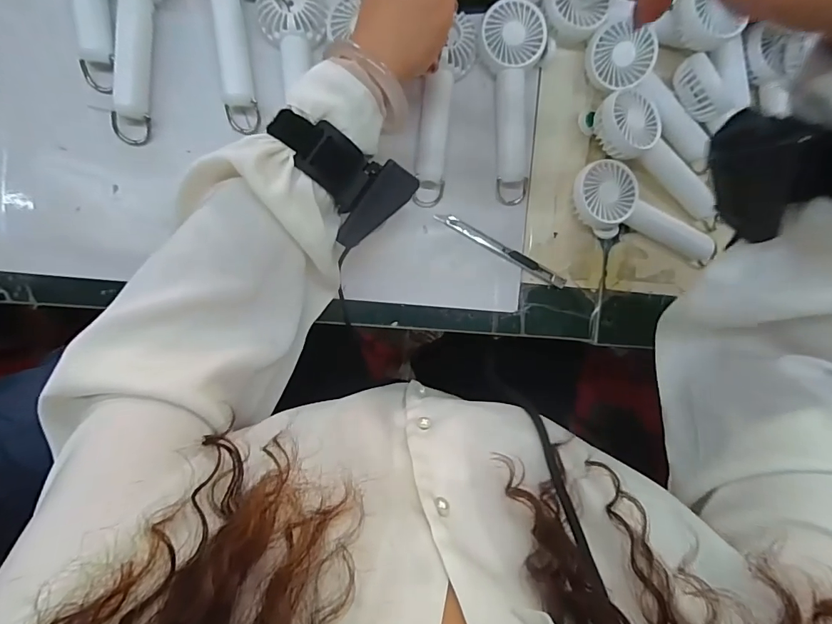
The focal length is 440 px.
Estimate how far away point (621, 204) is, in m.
0.395
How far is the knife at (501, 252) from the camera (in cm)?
41.4
